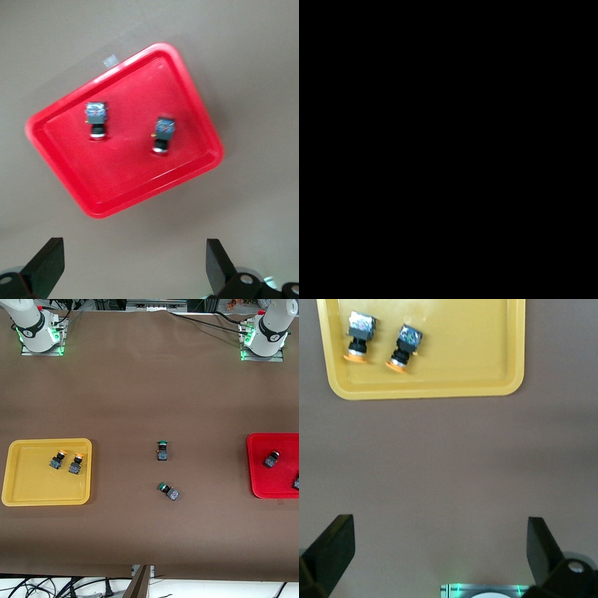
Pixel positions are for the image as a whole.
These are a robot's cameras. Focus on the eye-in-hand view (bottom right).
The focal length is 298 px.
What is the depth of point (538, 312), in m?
0.500
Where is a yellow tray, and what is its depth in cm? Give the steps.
Position in the image: (462, 322)
Opposite edges: (319, 314), (525, 314)
Apparent size = 525 − 319 = 206 px
Physical size ≈ 33.5 cm
Depth = focal length × physical size ÷ apparent size = 298 × 33.5 ÷ 206 = 48.5 cm
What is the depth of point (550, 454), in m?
0.563
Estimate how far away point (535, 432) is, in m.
0.552
